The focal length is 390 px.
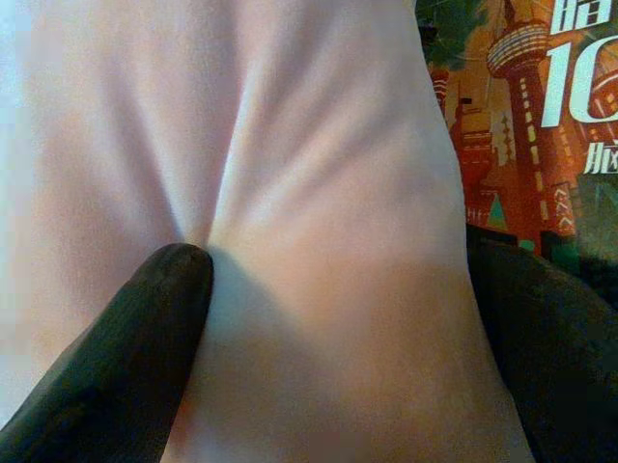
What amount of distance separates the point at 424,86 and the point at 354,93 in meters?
0.020

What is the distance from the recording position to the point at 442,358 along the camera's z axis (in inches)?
3.19

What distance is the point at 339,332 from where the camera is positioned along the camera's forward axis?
8.3 centimetres

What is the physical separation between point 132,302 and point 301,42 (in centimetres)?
6.7

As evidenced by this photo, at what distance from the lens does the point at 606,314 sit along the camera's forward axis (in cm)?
6.3

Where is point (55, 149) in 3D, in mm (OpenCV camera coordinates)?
(-61, -20, 95)

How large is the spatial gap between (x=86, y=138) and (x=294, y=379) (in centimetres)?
7.5

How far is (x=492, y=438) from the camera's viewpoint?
0.079m

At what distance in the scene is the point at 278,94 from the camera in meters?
0.092

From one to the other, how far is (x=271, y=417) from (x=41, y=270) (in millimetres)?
62

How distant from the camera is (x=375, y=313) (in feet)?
0.269

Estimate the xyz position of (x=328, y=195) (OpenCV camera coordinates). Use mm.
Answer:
(5, -8, 91)

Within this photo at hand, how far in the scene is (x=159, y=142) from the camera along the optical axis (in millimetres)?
96

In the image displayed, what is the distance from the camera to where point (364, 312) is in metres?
0.082

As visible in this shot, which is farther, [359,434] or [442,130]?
[442,130]

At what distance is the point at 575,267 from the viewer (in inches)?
4.43

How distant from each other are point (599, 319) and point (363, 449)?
48 millimetres

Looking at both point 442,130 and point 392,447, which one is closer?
point 392,447

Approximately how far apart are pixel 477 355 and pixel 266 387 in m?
0.045

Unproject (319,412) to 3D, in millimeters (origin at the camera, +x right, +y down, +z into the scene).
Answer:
(2, 37, 79)
